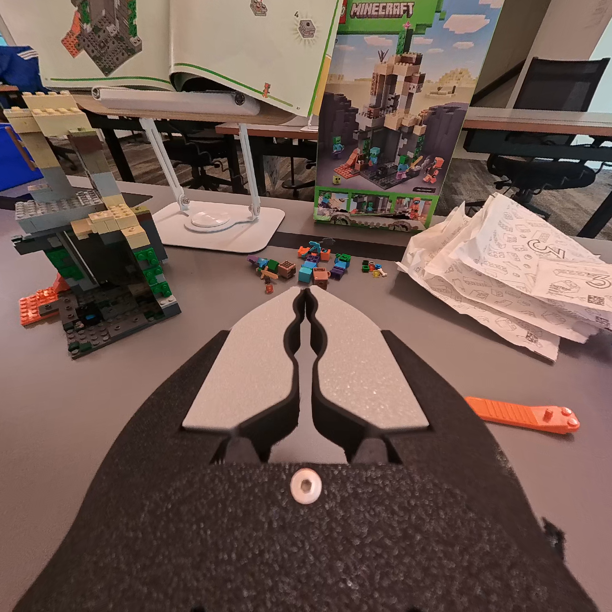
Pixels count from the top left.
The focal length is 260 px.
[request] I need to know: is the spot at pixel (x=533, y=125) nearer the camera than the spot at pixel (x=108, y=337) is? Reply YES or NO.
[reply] NO
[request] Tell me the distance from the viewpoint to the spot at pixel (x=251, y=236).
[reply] ~400 mm
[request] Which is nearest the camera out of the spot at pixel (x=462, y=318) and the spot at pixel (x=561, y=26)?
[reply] the spot at pixel (x=462, y=318)
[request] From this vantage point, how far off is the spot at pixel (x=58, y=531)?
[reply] ~143 mm
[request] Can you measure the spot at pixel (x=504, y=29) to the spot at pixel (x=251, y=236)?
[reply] ~6481 mm
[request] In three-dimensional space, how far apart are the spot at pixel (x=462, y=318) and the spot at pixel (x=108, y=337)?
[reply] ~356 mm
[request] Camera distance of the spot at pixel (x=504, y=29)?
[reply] ~4064 mm
